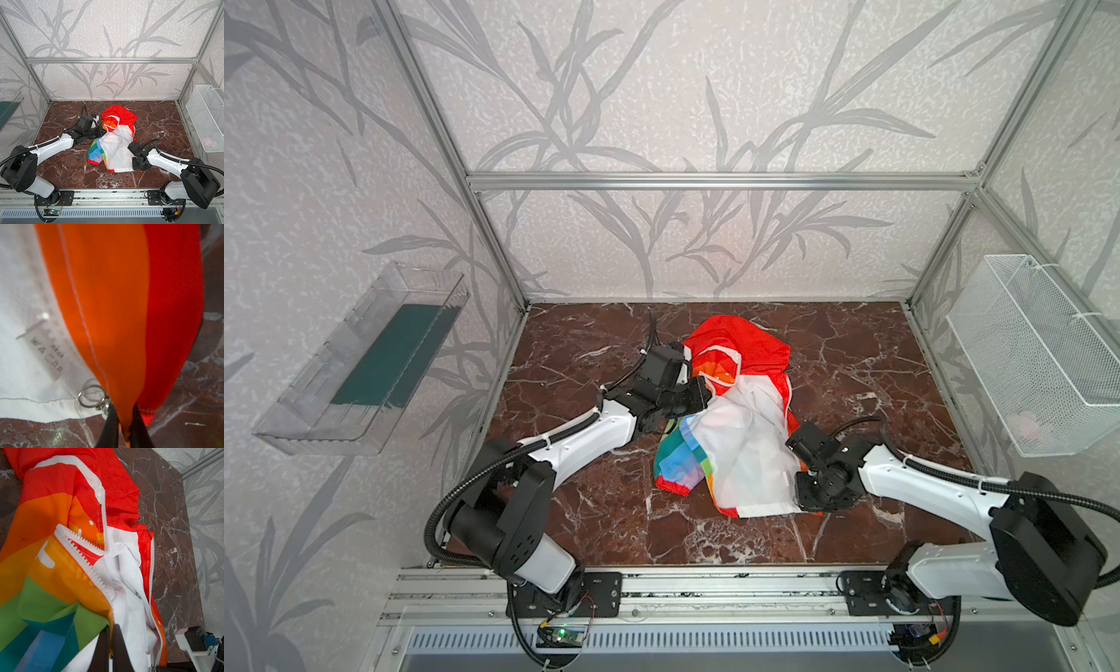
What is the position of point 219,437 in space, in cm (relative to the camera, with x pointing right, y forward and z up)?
(9.7, 10.4, -8.5)

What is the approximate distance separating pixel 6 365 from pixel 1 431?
0.091m

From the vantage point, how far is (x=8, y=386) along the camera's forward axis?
0.356 feet

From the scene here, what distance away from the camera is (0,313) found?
8.0cm

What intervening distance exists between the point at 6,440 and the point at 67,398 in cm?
10.2

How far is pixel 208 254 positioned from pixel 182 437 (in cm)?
13.6

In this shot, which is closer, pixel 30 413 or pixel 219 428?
pixel 219 428

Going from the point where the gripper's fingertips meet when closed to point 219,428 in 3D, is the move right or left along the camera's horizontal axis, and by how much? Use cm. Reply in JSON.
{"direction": "right", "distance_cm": 8.6}

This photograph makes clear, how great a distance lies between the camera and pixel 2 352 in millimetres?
94

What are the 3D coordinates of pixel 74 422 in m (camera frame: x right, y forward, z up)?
(-0.034, 0.120, -0.075)

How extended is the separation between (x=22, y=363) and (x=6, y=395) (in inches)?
1.72

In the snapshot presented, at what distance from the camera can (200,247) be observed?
6.2 cm

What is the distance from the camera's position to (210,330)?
2.94 inches

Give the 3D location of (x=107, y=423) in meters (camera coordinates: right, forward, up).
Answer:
(-0.002, 0.072, -0.047)

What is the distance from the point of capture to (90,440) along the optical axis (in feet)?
0.417

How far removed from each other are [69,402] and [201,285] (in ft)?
0.400

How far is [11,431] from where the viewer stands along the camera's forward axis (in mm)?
137

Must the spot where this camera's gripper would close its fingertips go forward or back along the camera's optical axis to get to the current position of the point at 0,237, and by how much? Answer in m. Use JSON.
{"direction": "back", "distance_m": 0.029}

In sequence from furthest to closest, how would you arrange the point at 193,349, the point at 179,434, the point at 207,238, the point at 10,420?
the point at 10,420, the point at 179,434, the point at 193,349, the point at 207,238

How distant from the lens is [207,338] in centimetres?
7.7

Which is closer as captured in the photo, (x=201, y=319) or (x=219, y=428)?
(x=201, y=319)

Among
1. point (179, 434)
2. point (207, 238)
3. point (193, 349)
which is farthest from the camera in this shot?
point (179, 434)

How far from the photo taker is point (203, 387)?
0.089m

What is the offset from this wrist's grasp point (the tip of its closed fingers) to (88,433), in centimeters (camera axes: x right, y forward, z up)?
(-3.0, 3.0, -3.7)

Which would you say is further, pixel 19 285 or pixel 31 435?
pixel 31 435

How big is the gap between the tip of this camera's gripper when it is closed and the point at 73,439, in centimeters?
7.4

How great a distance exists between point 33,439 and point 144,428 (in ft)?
0.433
